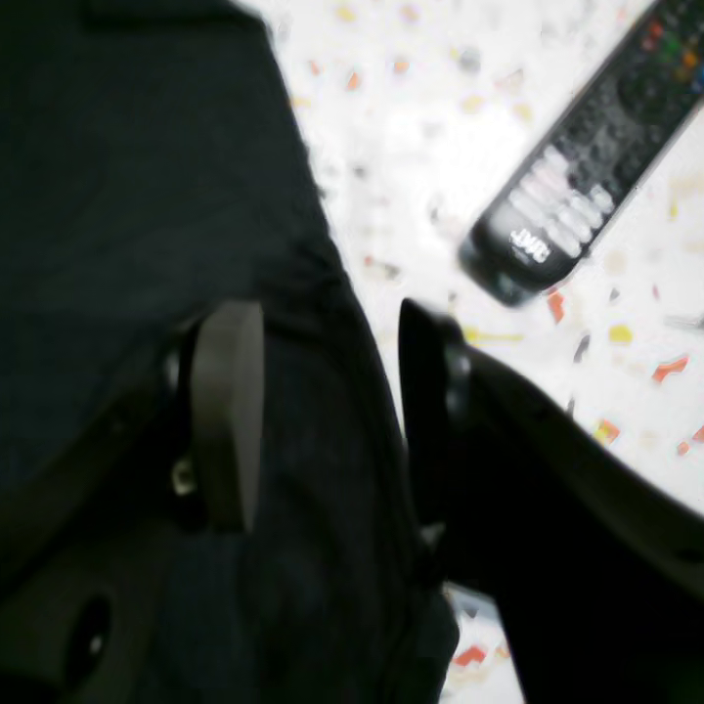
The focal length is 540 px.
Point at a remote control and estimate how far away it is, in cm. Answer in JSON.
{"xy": [538, 228], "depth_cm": 21.8}
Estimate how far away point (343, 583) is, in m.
0.228
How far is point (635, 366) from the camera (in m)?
0.244
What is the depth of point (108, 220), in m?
0.224
